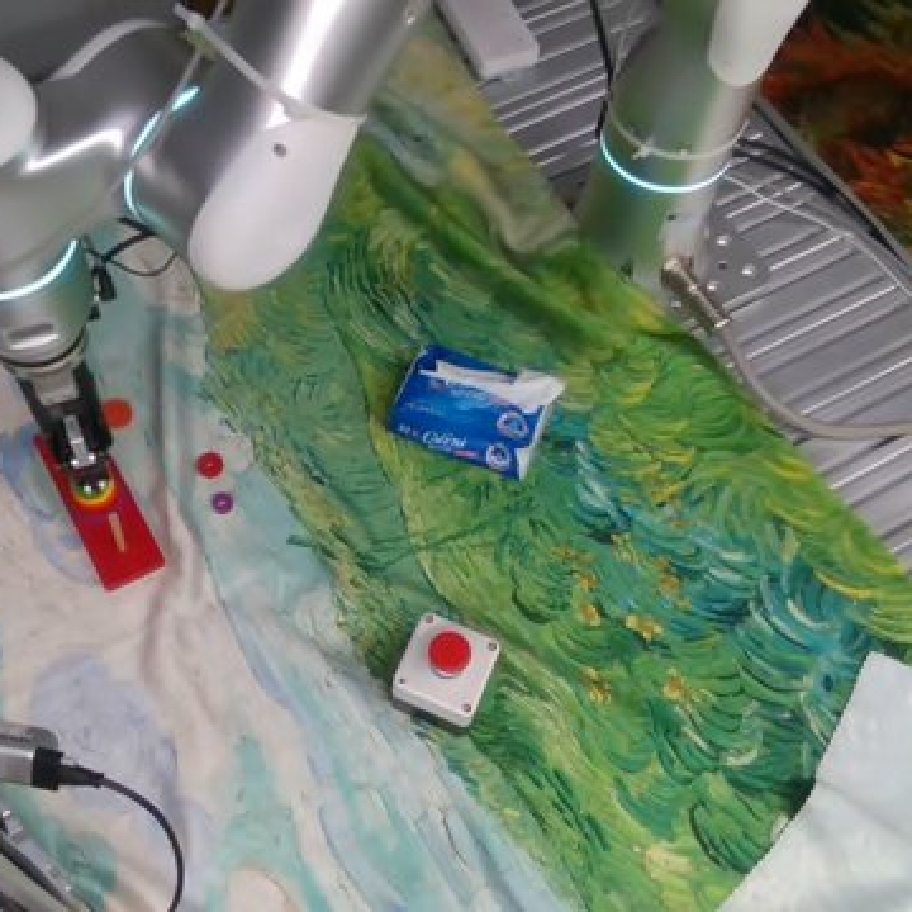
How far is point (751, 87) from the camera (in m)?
0.994
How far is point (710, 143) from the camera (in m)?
1.034
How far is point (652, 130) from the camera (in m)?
1.032
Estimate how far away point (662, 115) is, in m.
1.014
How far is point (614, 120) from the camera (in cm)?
107.1
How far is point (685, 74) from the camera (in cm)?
97.2
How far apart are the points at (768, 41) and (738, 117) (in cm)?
9.0
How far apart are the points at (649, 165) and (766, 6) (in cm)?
20.0
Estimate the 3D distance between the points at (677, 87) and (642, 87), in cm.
3.7
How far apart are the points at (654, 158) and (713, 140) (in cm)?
5.2
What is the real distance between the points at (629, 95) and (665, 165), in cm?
7.3
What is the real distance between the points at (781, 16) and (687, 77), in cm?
8.5
